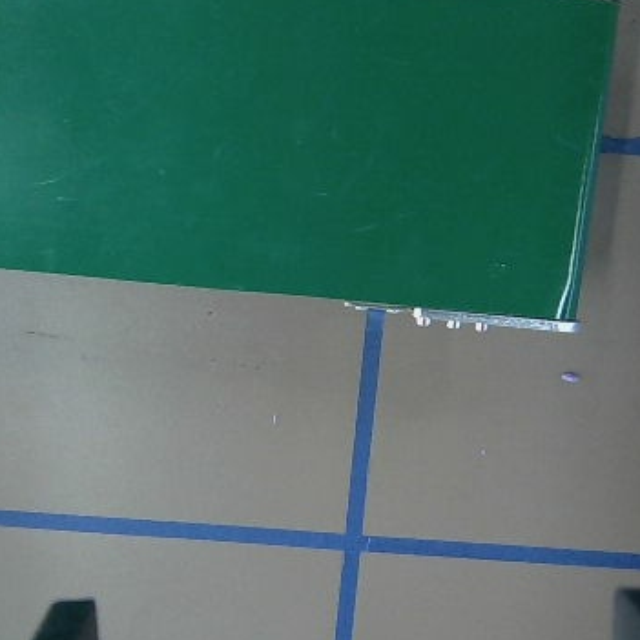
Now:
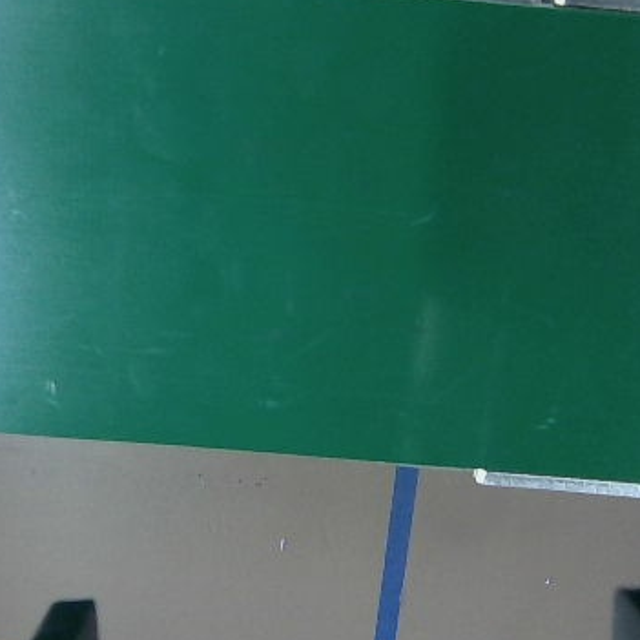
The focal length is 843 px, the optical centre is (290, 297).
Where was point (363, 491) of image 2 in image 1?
[337, 374]
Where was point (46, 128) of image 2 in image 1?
[122, 60]
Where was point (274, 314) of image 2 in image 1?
[272, 190]
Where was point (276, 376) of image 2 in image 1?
[273, 235]
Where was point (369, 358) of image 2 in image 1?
[337, 222]
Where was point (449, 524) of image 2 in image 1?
[404, 401]
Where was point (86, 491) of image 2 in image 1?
[123, 373]
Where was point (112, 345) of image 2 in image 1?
[159, 212]
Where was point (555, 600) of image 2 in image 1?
[490, 469]
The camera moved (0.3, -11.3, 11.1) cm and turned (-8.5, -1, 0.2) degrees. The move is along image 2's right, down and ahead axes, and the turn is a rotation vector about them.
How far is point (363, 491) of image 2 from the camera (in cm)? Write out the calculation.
In image 1: (337, 374)
Lens distortion: small
With the camera's turn undone = (337, 374) rotated by (8.5, 1, -0.2) degrees = (352, 248)
Parallax in y = 248 - 491 = -243 px
Pixels from centre = 248 - 297 = -49 px
Depth = (focal length × move down - pixels from centre × move ahead) / parallax = (843 × (-11.3) - (-49) × 11.1) / (-243) = (-9525.9 - (-543.9)) / (-243) = -8982 / (-243) = 37.0 cm
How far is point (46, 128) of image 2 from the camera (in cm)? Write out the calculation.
In image 1: (122, 60)
Lens distortion: small
With the camera's turn undone = (122, 60) rotated by (8.5, 1, -0.2) degrees = (127, -80)
Parallax in y = -80 - 128 = -208 px
Pixels from centre = -80 - 297 = -377 px
Depth = (focal length × move down - pixels from centre × move ahead) / parallax = (843 × (-11.3) - (-377) × 11.1) / (-208) = (-9525.9 - (-4184.7)) / (-208) = -5341.2 / (-208) = 25.7 cm
